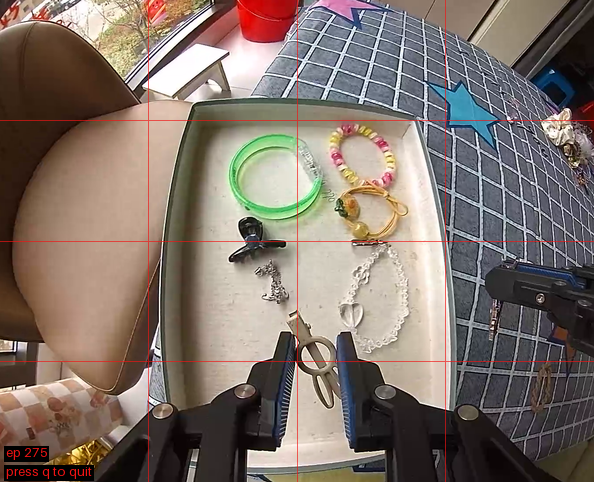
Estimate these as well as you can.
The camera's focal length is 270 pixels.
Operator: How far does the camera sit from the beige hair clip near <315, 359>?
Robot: About 12.0 cm from the camera.
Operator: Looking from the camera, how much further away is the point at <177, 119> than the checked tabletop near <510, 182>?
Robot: Around 12.9 cm, I think.
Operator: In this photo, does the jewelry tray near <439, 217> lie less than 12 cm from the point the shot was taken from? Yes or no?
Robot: No
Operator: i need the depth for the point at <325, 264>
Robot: Its depth is about 20.8 cm.
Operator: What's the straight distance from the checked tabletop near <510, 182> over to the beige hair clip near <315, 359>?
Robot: Estimated: 33.3 cm.
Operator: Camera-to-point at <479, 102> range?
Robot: It's roughly 30.4 cm from the lens.
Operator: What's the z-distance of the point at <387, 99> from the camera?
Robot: Depth: 27.5 cm.
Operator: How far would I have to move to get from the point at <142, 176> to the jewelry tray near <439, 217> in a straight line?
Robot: Roughly 39.3 cm.
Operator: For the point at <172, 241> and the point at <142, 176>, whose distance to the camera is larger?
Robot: The point at <142, 176> is deeper.
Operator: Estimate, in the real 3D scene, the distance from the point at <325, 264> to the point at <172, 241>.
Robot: Just about 11.7 cm.
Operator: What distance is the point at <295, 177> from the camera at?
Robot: About 22.8 cm.
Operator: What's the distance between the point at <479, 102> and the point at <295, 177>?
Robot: About 32.8 cm.
